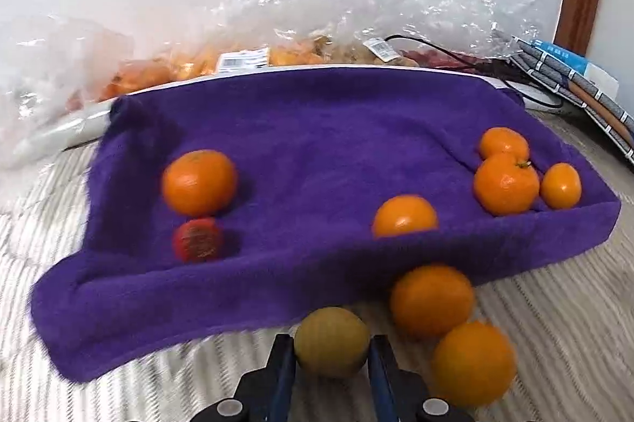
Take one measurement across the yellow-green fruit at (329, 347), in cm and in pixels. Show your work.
Actual size: about 2.5 cm
Edges: (324, 376), (338, 307)
Size in pixels = sqrt((338 - 324)^2 + (376 - 307)^2) = 70 px
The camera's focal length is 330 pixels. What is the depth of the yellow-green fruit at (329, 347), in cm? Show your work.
Depth = focal length * actual size / size in pixels = 330 * 2.5 / 70 = 11.8 cm
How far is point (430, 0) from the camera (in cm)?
33.4
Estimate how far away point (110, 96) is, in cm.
24.1
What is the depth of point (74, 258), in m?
0.108
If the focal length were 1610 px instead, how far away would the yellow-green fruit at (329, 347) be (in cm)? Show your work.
Depth = focal length * actual size / size in pixels = 1610 * 2.5 / 70 = 57.5 cm
